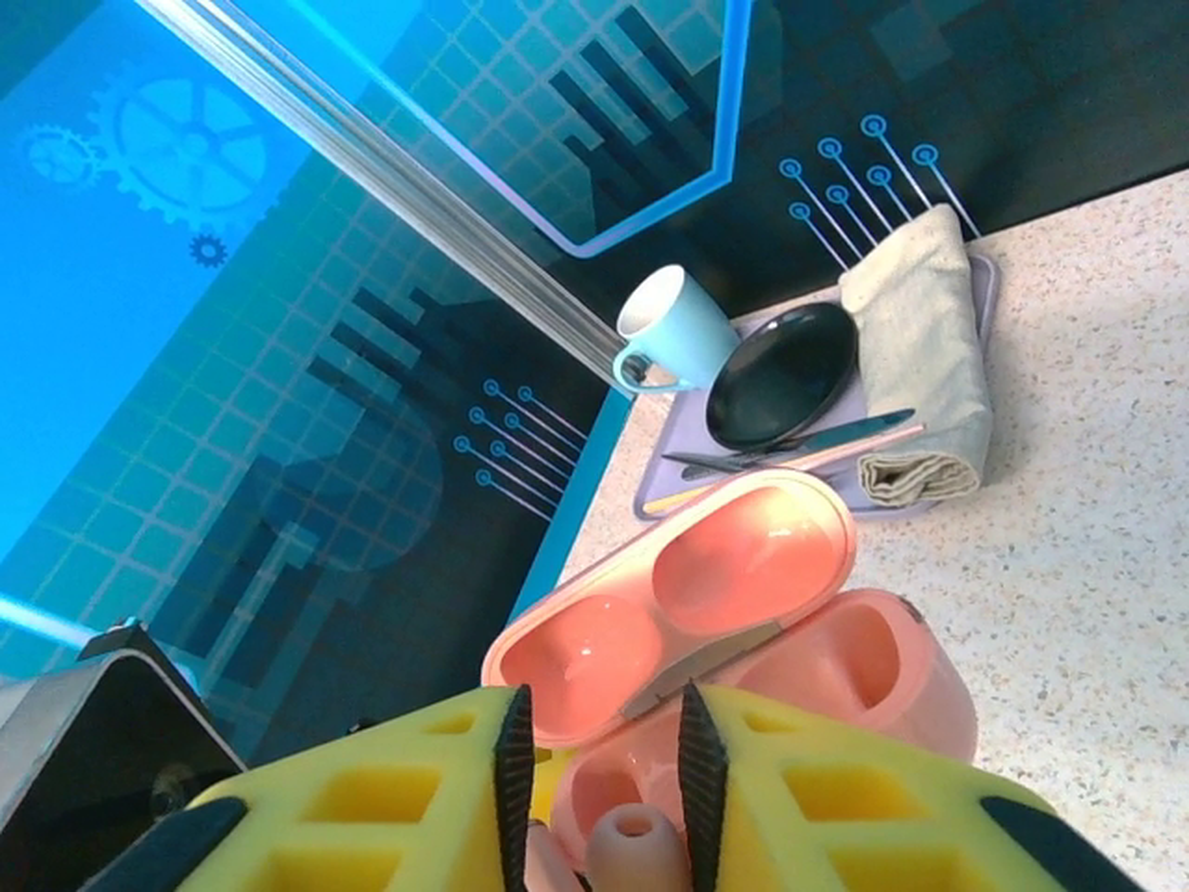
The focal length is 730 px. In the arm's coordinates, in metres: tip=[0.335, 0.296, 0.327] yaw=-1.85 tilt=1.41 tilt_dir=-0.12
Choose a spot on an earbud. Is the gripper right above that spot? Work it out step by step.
Earbud: at (636, 852)
Going straight down, the gripper lands: below the picture
Gap right in the picture ≈ 0.002 m
Gap up in the picture ≈ -0.016 m, after correcting for the viewing angle (in raw pixels, the point is above the landing spot)
Picture right, in the arm's axes = (cos(yaw), sin(yaw)) = (cos(-1.85), sin(-1.85)) = (-0.276, -0.961)
Picture up, in the arm's axes = (-sin(yaw), cos(yaw)) = (0.961, -0.276)
Move = gap right × picture right + gap up × picture up = 0.002 × (-0.276, -0.961) + (-0.016) × (0.961, -0.276) = (-0.016, 0.002) m
Target = tip + move = (0.335, 0.296) + (-0.016, 0.002) = (0.319, 0.298) m
Distance to move = √((-0.016)² + 0.002²) = 0.016 m
Lined up (within 0.02 m)? 0.016 < 0.02, so yes
